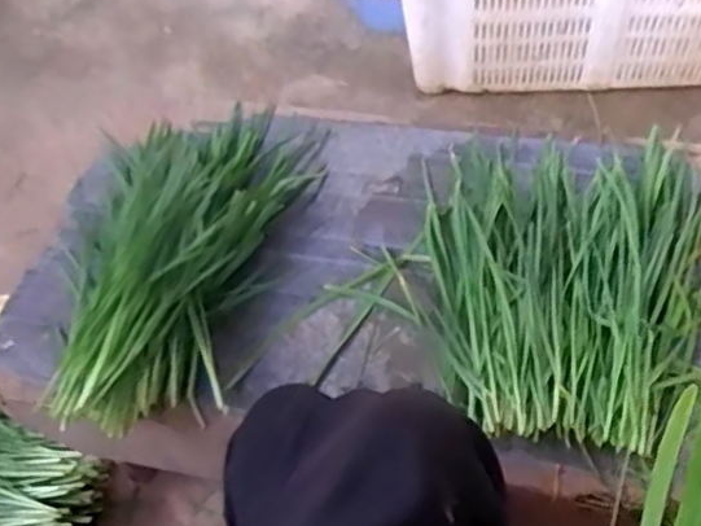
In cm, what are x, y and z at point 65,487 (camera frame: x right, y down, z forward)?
(-32.4, 25.7, 90.9)

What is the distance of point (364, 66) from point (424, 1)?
0.30 metres

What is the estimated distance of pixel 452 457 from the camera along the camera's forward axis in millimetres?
444

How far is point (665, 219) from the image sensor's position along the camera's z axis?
2.522 ft

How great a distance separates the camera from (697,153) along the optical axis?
82.8 centimetres

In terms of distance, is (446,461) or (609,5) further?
(609,5)

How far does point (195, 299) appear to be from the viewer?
751 mm

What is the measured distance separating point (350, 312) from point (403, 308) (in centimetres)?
5.3

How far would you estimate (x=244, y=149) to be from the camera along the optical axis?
37.05 inches

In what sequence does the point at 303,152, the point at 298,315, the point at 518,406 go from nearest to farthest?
the point at 518,406 → the point at 298,315 → the point at 303,152

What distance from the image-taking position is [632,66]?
1.28 m

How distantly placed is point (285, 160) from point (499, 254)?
0.30 m

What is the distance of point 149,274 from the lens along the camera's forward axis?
29.80 inches

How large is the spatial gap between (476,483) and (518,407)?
20.0 cm

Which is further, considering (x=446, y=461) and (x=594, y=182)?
(x=594, y=182)

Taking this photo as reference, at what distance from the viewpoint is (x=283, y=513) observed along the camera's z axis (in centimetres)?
45.0

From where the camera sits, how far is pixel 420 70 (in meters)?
1.35

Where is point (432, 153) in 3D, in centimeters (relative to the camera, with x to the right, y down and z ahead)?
(9.4, -12.5, 90.7)

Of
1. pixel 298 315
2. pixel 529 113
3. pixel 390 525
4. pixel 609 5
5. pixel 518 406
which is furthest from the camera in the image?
pixel 529 113

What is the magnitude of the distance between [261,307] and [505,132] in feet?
1.16

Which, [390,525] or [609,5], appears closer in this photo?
[390,525]

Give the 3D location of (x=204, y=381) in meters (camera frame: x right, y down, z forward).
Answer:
(-0.134, 0.109, 0.728)

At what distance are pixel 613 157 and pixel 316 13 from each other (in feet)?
3.07
